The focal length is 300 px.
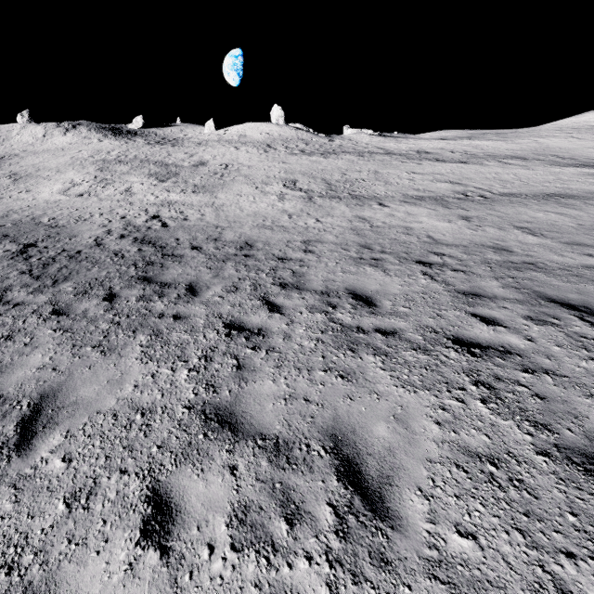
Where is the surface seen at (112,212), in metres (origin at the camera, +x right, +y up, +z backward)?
(-10.84, 4.99, -17.47)

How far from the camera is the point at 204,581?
7.73 feet

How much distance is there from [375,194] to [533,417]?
16.6 meters

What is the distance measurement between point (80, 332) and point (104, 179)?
1081 inches

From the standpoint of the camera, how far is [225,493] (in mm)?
2951

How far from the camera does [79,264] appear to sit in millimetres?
9508

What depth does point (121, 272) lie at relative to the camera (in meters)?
8.71

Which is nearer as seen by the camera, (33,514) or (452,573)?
(452,573)

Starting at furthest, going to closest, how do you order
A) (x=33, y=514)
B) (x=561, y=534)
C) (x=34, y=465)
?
(x=34, y=465)
(x=33, y=514)
(x=561, y=534)

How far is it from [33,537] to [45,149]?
56.8 metres

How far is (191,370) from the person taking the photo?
460cm

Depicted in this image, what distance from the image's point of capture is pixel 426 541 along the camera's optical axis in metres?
2.50

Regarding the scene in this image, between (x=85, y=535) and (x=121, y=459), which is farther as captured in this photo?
(x=121, y=459)

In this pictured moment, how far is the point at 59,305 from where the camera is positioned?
6828mm

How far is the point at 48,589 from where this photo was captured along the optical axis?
235 cm

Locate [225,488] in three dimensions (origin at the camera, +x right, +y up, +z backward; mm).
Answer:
(-715, -1931, -2992)

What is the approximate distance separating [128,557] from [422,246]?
33.1 feet

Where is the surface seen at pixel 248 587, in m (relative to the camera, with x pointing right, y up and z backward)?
(-0.38, -2.27, -2.31)

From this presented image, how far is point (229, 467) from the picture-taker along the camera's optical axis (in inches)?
126

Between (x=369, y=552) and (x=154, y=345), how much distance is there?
438cm

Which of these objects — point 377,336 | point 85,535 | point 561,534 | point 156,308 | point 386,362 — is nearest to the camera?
point 561,534

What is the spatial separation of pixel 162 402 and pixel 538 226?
13.8 meters

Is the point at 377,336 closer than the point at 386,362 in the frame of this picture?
No
